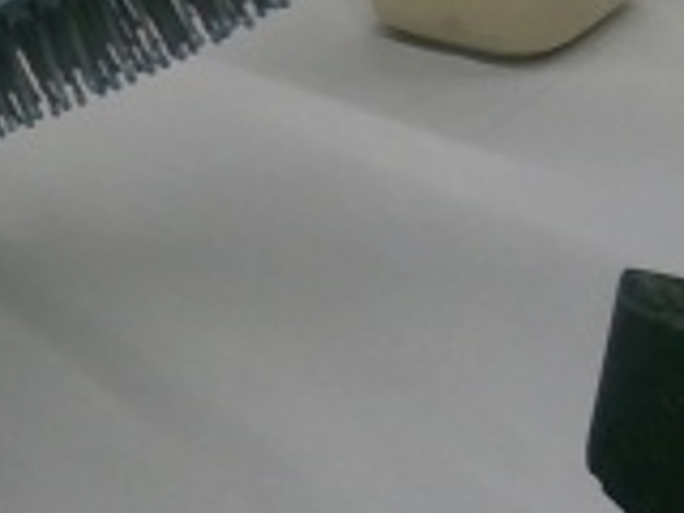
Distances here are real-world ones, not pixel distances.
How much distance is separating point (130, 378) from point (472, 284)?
8.9cm

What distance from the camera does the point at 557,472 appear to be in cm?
19.5

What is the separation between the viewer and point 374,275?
9.72 inches

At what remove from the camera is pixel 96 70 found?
168 mm

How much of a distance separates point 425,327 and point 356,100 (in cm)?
11.9

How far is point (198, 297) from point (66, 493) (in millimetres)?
70

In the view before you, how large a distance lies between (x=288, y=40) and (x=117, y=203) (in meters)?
0.122

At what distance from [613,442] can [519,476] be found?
0.313 feet

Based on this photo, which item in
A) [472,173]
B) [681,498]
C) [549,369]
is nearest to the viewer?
[681,498]

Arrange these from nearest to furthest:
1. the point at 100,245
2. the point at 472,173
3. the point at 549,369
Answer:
the point at 549,369 → the point at 100,245 → the point at 472,173

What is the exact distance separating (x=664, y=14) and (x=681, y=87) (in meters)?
0.057

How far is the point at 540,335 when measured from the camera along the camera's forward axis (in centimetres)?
22.7

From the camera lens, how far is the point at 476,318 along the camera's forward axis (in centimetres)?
23.2

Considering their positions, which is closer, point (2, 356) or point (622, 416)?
point (622, 416)

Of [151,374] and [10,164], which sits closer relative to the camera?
[151,374]

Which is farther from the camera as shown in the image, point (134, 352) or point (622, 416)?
point (134, 352)

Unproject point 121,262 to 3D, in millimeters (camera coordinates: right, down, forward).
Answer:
(-62, 2, 255)

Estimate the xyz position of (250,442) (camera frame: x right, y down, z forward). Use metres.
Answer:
(-0.020, 0.040, 0.201)

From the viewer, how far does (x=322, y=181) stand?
285mm

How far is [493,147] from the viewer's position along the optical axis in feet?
0.972

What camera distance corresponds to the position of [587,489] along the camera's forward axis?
19.1cm

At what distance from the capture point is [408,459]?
7.76 inches

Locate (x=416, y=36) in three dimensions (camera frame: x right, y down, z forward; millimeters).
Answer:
(25, -81, 356)
